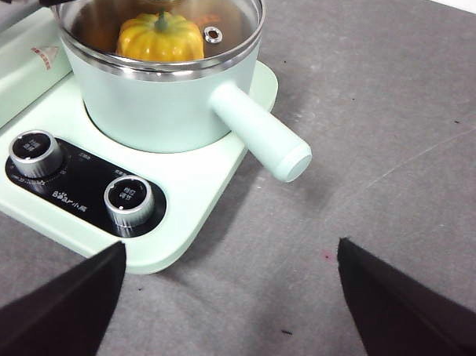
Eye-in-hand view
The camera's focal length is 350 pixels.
The gripper's vertical error to the pumpkin at [161, 38], expressed in its own frame, is 6.4 cm up.
The lateral move that lines the hand up with the pumpkin at [161, 38] is 6.1 cm left.
Along the gripper's pointing direction, the pumpkin at [161, 38] lies ahead of the fingertips by 22.5 cm.
